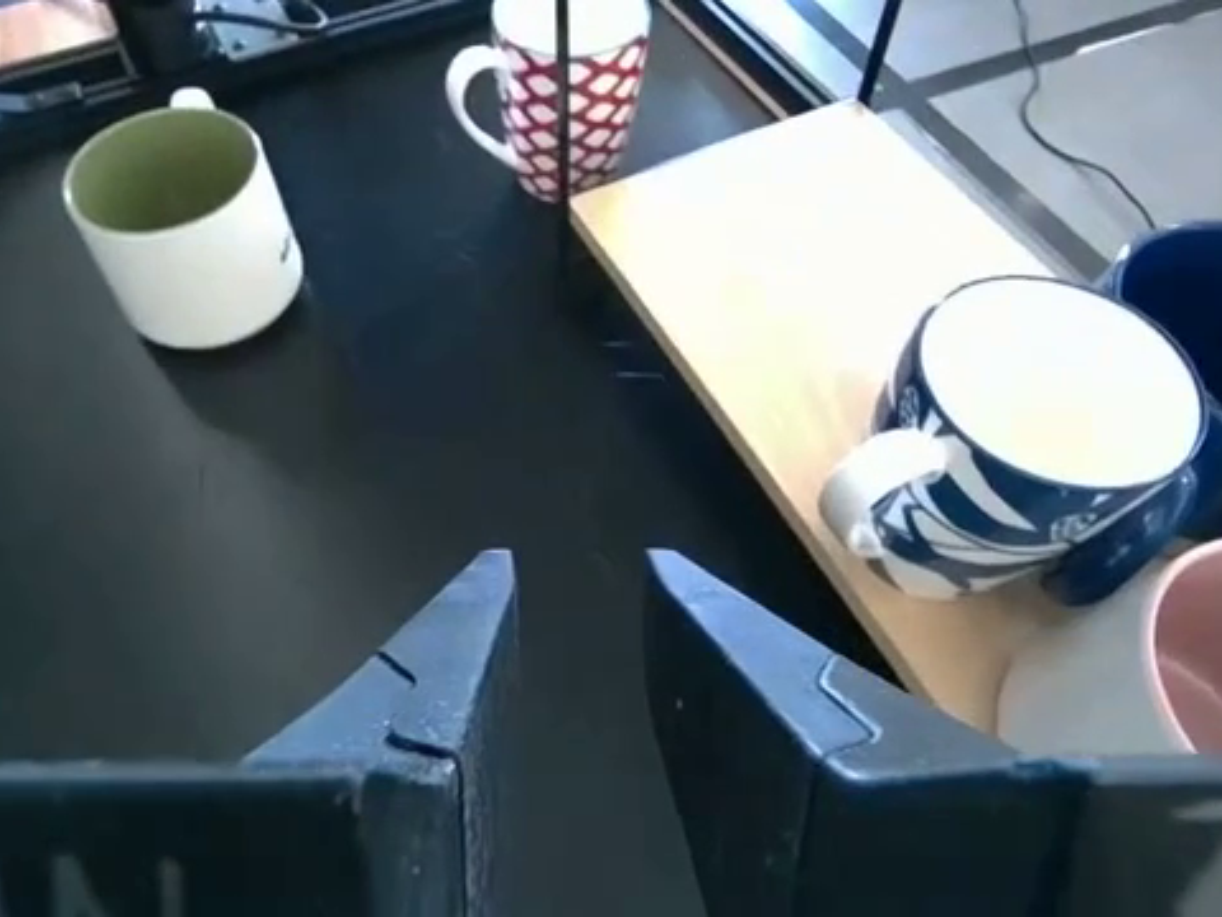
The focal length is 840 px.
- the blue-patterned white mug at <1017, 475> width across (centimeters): 9.7
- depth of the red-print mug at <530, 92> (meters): 0.446
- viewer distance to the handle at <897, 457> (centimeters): 24.7
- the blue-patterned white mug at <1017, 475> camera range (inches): 9.2
